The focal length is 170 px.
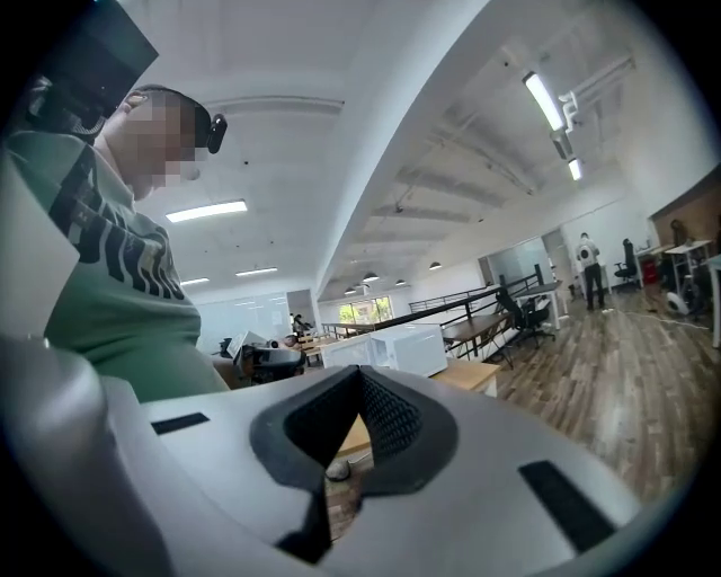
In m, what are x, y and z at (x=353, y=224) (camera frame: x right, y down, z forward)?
(-0.099, -0.707, 1.866)

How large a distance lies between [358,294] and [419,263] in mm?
3230

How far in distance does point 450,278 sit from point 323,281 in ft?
16.245

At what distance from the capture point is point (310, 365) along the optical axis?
3.968 meters

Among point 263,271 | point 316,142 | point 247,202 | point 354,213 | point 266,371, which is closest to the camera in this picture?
point 266,371

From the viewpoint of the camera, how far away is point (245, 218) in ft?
10.731

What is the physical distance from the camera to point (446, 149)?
2349mm

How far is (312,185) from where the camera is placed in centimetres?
292.7

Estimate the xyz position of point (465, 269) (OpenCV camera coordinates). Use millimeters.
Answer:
(4025, -667, 5996)

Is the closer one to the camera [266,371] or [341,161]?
[266,371]

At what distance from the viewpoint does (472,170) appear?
2.967 meters

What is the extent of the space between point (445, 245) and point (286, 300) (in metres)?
6.648

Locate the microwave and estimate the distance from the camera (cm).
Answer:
[400,348], 78.1 cm

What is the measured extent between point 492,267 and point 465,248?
4.238 ft

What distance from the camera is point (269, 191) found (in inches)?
108.57

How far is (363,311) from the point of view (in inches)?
269.58

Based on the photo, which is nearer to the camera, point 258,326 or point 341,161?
point 341,161

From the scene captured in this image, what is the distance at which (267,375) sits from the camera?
0.934ft
